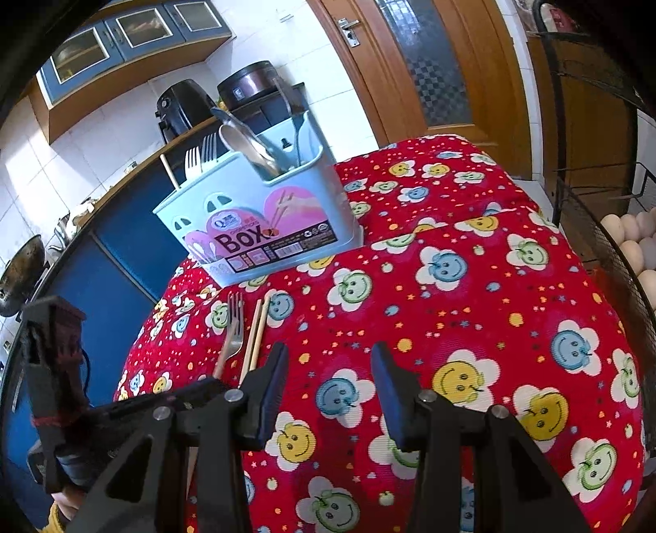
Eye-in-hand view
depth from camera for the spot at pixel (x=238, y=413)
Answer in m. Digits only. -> 0.072
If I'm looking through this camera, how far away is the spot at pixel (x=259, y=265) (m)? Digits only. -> 0.256
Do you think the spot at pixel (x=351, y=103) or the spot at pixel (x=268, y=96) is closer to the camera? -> spot at pixel (x=268, y=96)
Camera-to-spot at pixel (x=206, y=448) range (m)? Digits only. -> 0.053
